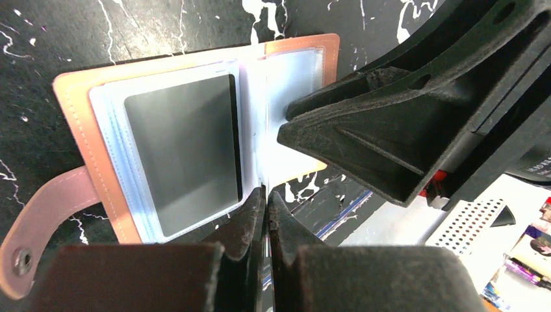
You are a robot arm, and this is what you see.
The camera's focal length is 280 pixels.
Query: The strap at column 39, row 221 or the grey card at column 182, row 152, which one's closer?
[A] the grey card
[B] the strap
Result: B
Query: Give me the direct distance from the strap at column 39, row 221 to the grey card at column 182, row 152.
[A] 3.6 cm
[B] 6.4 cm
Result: B
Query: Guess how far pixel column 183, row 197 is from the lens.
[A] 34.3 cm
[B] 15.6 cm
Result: B
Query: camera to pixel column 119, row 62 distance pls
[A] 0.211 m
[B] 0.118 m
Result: B
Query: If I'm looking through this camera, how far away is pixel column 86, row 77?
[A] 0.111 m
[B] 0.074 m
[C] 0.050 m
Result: A
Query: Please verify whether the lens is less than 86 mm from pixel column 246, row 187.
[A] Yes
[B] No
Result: B
